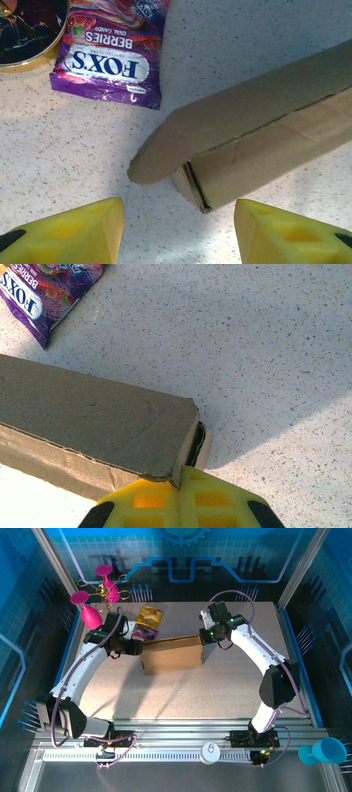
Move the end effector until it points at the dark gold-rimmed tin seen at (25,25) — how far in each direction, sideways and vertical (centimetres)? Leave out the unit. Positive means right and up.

(-18.2, 7.1)

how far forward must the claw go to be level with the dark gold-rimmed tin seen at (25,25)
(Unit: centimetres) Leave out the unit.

20.8

